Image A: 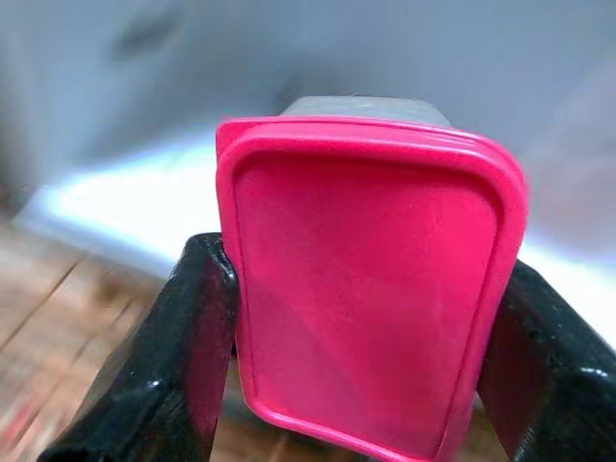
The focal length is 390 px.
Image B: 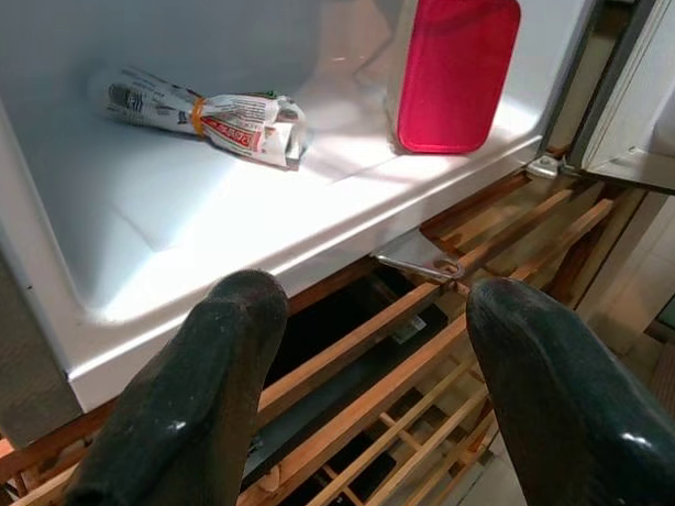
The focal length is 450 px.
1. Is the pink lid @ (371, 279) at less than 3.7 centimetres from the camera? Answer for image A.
no
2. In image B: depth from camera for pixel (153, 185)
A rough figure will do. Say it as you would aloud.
twenty-three centimetres
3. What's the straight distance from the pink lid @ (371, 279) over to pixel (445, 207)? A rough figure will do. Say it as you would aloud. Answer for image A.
two centimetres
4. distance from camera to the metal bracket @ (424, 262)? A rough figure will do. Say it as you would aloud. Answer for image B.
twenty-six centimetres
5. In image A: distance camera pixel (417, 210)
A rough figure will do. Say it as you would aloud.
seven centimetres
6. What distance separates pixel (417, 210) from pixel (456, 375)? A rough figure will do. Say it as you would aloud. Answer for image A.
four centimetres
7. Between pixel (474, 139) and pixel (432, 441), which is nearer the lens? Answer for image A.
pixel (474, 139)
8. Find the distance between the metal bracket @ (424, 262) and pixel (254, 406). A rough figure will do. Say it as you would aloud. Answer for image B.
nineteen centimetres
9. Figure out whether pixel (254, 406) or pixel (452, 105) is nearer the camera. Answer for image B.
pixel (254, 406)
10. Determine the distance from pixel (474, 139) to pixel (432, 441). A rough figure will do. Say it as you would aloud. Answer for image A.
seven centimetres
